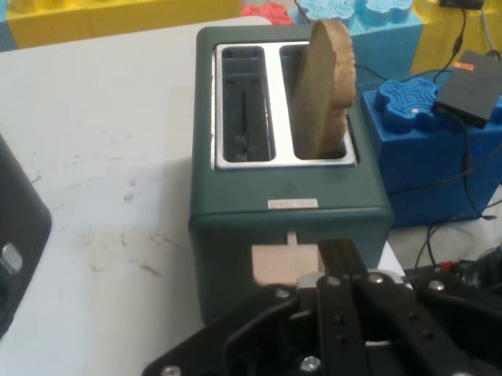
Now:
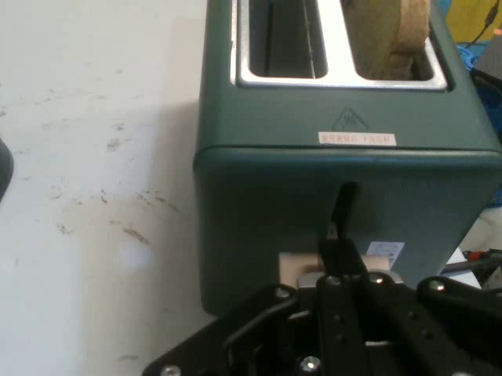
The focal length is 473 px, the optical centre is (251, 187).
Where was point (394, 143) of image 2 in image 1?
[317, 205]
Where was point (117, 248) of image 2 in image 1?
[136, 281]
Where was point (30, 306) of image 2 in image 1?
[73, 329]
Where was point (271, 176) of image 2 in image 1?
[238, 231]
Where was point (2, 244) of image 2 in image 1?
[48, 282]
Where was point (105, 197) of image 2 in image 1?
[124, 240]
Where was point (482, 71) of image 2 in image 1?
[444, 103]
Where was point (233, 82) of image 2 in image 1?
[212, 167]
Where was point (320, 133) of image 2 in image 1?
[269, 201]
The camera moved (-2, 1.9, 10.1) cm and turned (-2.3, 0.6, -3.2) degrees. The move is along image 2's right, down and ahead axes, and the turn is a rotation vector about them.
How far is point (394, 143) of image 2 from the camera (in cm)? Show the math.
In image 1: (317, 205)
Lens distortion: small
Without the rotation = (317, 205) rotated by (2.3, -0.6, 3.2) degrees = (311, 190)
Parallax in x = 311 - 394 = -83 px
Pixels from centre = 311 - 251 = 60 px
Depth = (focal length * move right - pixels from centre * move ahead) / parallax = (473 * (-2) - 60 * 10.1) / (-83) = (-946 - 606) / (-83) = -1552 / (-83) = 18.7 cm
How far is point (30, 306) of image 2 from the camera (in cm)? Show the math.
In image 1: (73, 329)
Lens distortion: small
Without the rotation = (73, 329) rotated by (2.3, -0.6, 3.2) degrees = (62, 299)
Parallax in x = 62 - 30 = 32 px
Pixels from centre = 62 - 251 = -189 px
Depth = (focal length * move right - pixels from centre * move ahead) / parallax = (473 * (-2) - (-189) * 10.1) / 32 = (-946 - (-1908.9)) / 32 = 962.9 / 32 = 30.1 cm
